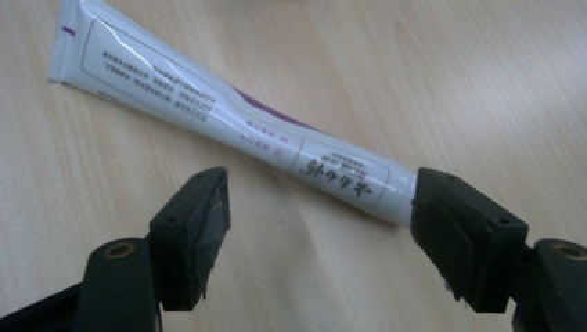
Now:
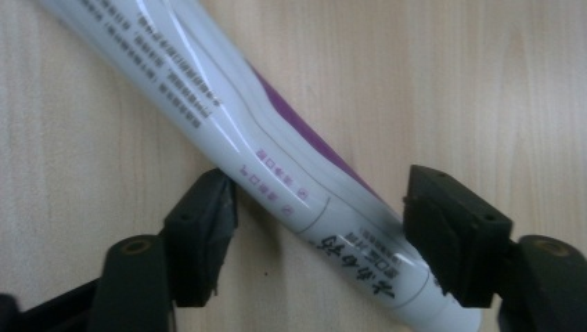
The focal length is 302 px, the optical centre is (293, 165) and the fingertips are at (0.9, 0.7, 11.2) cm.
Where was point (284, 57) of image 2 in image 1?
[246, 76]
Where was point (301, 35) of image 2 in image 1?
[253, 60]
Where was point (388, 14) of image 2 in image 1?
[307, 33]
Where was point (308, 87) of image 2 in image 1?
[268, 90]
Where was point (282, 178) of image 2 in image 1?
[268, 133]
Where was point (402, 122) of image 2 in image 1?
[341, 96]
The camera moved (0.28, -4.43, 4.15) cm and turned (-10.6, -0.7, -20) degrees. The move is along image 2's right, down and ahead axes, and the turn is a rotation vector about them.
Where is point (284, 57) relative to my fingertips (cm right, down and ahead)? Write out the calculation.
Same point in image 1: (246, 76)
Lens distortion: small
Without the rotation = (246, 76) rotated by (10.6, 0.7, 20) degrees = (292, 1)
Parallax in y = 1 − 57 = -56 px
Pixels from centre = 1 − 165 = -164 px
Depth = (focal length × move down − pixels from centre × move ahead) / parallax = (302 × (-4.43) − (-164) × 4.15) / (-56) = (-1337.86 − (-680.6)) / (-56) = -657.26 / (-56) = 11.7 cm
Right of the camera = (x − centre x) × depth / focal length = (284 − 293) × 11.7 / 302 = -0.3 cm
Down from the camera = (y − centre y) × depth / focal length = (57 − 165) × 11.7 / 302 = -4.2 cm
From the fingertips = (right, down, depth) − fingertips = (-0.3, -4.2, 11.7) − (0.9, 0.7, 11.2) = (-1.2, -4.9, 0.5) cm
Would closing now pinch that exact spot? no
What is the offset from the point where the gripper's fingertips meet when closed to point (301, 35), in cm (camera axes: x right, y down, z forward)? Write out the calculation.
Same point in image 1: (253, 60)
Lens distortion: small
Without the rotation = (253, 60) rotated by (10.6, 0.7, 20) degrees = (305, -14)
Parallax in y = -14 − 35 = -49 px
Pixels from centre = -14 − 165 = -179 px
Depth = (focal length × move down − pixels from centre × move ahead) / parallax = (302 × (-4.43) − (-179) × 4.15) / (-49) = (-1337.86 − (-742.85)) / (-49) = -595.01 / (-49) = 12.1 cm
Right of the camera = (x − centre x) × depth / focal length = (301 − 293) × 12.1 / 302 = 0.3 cm
Down from the camera = (y − centre y) × depth / focal length = (35 − 165) × 12.1 / 302 = -5.2 cm
From the fingertips = (right, down, depth) − fingertips = (0.3, -5.2, 12.1) − (0.9, 0.7, 11.2) = (-0.6, -5.9, 0.9) cm
Would closing now pinch that exact spot? no
